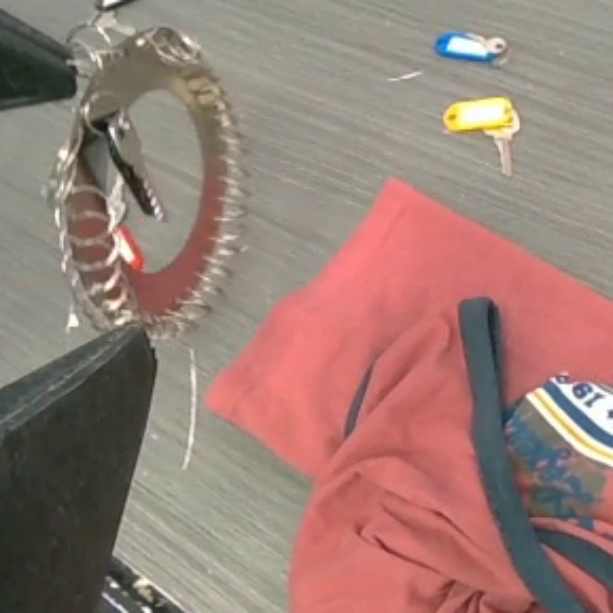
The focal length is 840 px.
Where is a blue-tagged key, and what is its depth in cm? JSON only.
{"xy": [454, 47], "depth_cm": 60.6}
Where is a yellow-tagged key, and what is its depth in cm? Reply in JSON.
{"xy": [482, 113], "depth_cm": 56.9}
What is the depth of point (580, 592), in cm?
38.3
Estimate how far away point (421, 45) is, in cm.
62.0
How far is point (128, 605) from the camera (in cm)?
47.4
